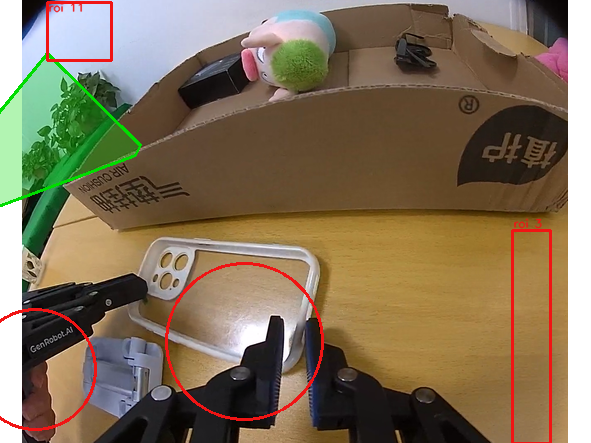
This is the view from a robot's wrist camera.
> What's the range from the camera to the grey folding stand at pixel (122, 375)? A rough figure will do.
~5 inches
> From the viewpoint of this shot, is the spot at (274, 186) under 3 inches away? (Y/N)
N
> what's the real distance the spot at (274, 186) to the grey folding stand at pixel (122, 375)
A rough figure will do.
~6 inches
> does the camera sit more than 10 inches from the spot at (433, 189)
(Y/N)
N
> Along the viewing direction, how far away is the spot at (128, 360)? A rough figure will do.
~5 inches
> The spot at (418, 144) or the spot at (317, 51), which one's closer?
The spot at (418, 144)
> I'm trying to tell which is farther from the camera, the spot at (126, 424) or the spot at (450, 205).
The spot at (450, 205)
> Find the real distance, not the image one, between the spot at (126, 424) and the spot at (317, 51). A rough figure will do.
~12 inches
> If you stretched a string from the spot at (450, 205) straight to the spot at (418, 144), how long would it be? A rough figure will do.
~2 inches
